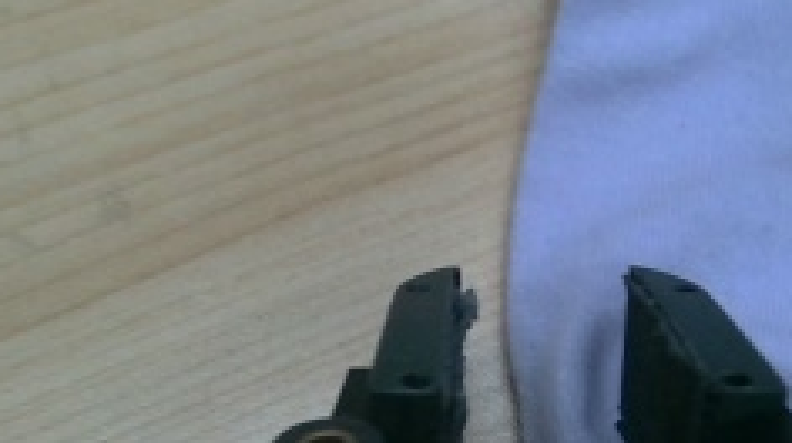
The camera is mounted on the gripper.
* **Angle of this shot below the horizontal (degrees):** 61
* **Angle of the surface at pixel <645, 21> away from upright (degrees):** 84
